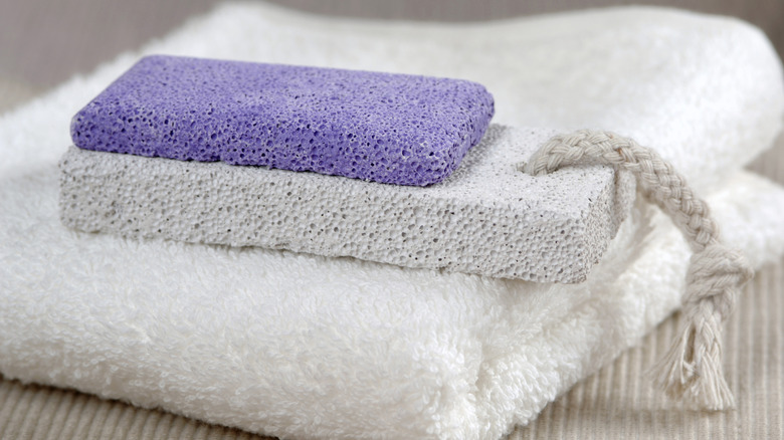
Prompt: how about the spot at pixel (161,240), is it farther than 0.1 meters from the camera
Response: yes

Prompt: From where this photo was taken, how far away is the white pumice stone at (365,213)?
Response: approx. 0.303 meters

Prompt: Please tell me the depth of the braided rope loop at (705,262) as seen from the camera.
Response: approx. 0.317 meters

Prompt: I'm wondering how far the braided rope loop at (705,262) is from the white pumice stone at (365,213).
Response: approx. 0.076 meters

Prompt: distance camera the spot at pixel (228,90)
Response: approx. 0.323 meters

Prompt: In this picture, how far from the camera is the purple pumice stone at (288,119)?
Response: approx. 0.306 meters

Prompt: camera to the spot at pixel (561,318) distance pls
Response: approx. 0.327 meters

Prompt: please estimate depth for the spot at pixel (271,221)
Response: approx. 0.311 meters

